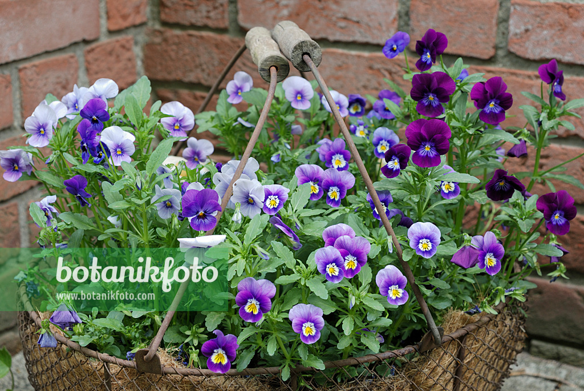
What's the actual width across the dark purple pansy flower near 428,141? Round it.
0.04 m
What's the end-to-end length of the metal handle rod near 223,206? Round it.
0.28 m
Give your best guess for how wide the wooden handle grip near 266,53 is. Round it.
0.03 m
Jaw opening for the pink purple pansy flower near 491,100? Round it.
0.04 m
Camera distance of the dark purple pansy flower near 428,141? Round it.
0.75 m
How far is the wooden handle grip near 266,53 from me, looking through this camera? Round it.
0.78 m
